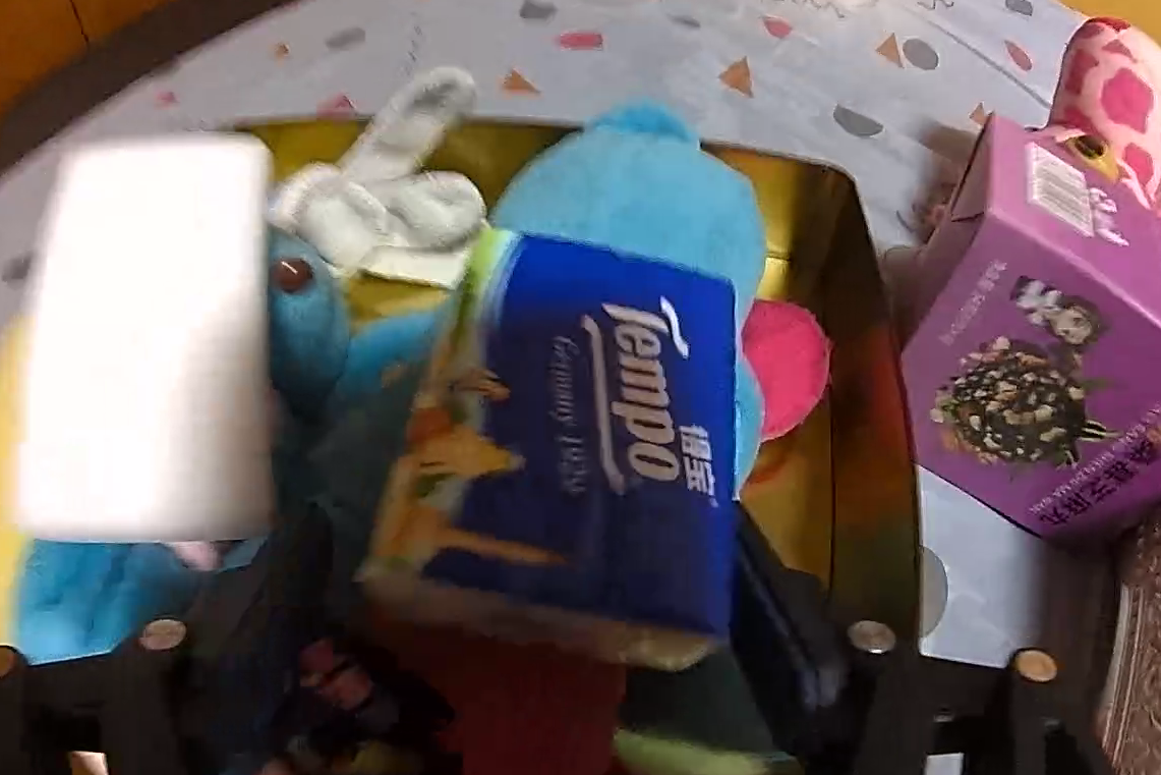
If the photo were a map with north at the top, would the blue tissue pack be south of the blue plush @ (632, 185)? Yes.
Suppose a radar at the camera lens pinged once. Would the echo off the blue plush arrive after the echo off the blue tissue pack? Yes.
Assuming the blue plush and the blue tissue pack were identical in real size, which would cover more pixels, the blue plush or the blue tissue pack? The blue tissue pack.
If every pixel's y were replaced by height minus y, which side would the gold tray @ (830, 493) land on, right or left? Right.
